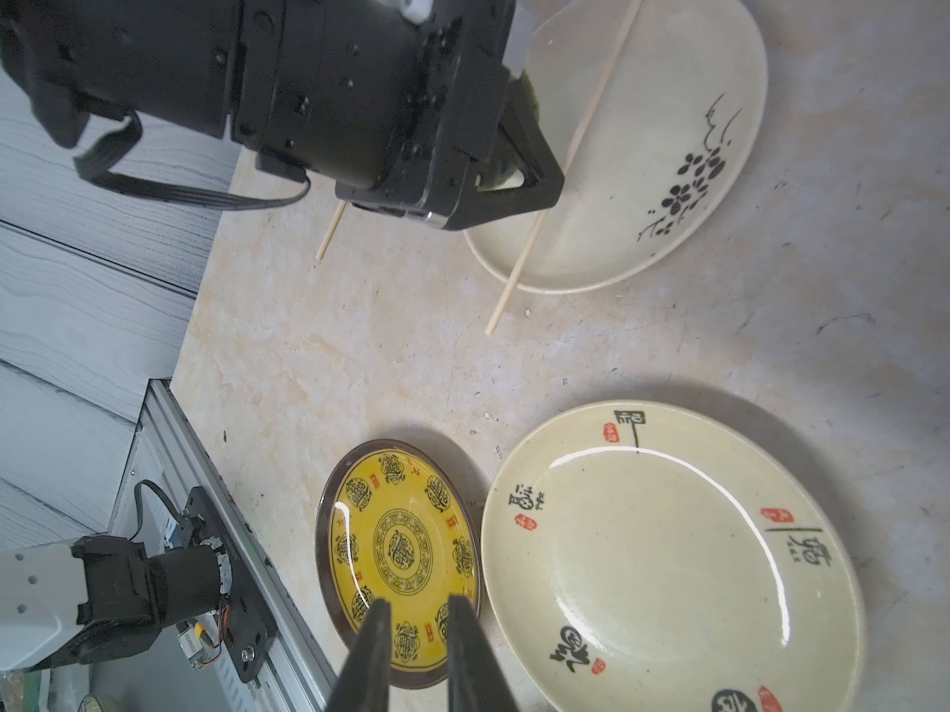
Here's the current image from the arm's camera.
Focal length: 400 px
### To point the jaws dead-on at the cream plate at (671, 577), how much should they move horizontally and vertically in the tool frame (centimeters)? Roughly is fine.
12 centimeters to the right / 7 centimeters down

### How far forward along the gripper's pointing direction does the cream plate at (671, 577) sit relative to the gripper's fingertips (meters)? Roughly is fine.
0.07 meters

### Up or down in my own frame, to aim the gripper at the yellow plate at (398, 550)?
down

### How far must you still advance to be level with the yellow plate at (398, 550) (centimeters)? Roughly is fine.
14 centimeters

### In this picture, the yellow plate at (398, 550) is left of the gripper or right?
left

